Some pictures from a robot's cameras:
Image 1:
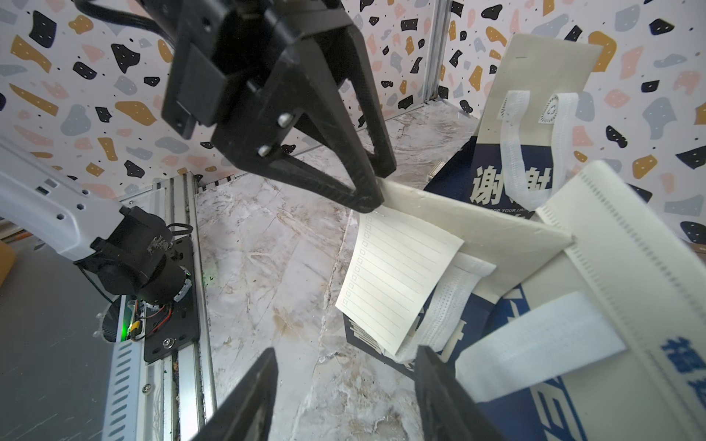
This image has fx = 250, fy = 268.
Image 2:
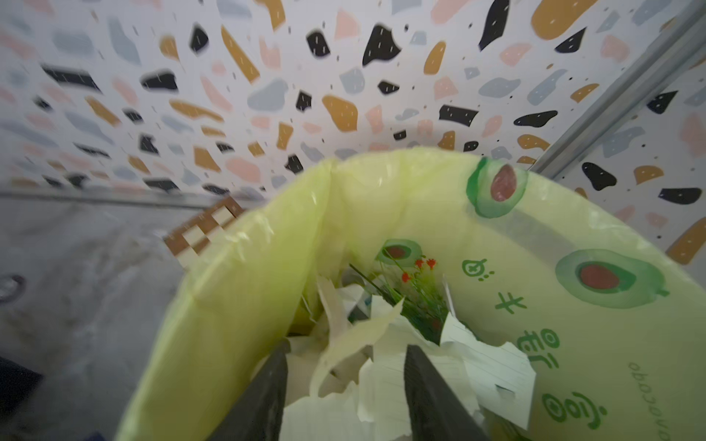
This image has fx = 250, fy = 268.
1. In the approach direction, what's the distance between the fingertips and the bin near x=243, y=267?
31 mm
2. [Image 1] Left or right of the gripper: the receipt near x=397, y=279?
right
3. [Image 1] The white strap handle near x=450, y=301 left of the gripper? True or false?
false
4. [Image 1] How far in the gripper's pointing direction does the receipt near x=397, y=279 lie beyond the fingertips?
99 mm
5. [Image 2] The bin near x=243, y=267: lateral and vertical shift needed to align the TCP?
50 mm left, 17 mm up
